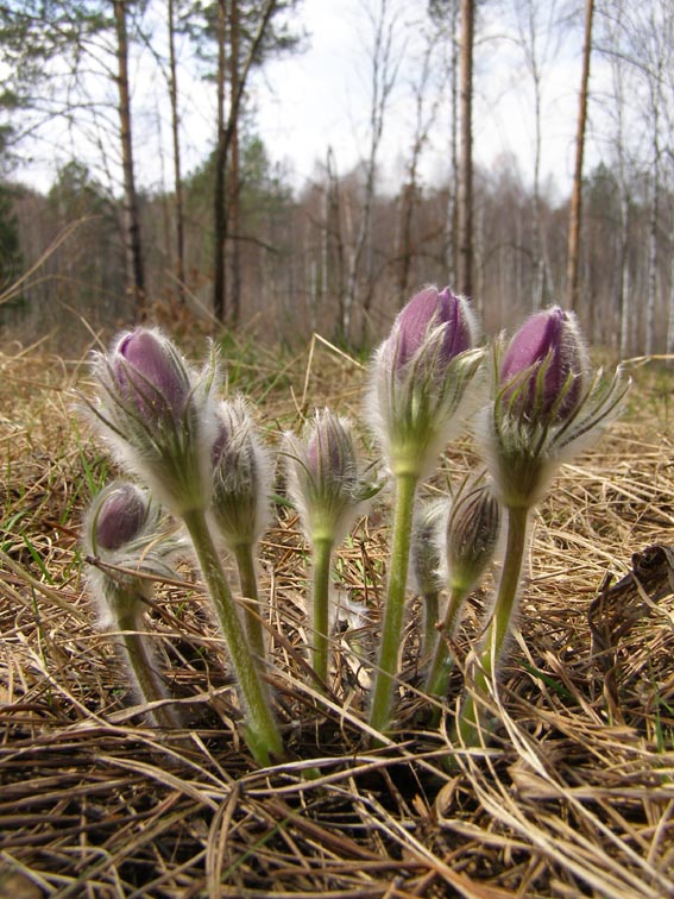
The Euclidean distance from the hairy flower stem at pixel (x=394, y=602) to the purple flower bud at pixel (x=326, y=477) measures 3.8 cm.
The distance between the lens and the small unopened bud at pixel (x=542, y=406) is 19.9 cm.
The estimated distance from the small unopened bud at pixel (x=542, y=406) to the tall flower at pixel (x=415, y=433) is 2.9 cm.
